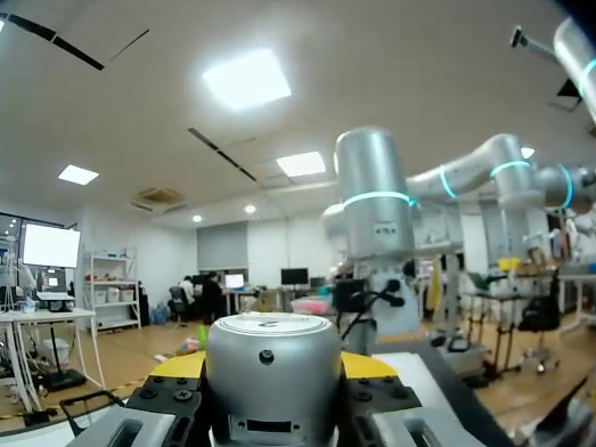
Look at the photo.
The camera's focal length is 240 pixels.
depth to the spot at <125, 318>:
3.71 m
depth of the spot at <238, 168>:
3.44 m
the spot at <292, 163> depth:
3.47 m
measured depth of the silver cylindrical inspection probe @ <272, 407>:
0.06 m
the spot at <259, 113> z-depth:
2.32 m
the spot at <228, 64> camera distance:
1.53 m
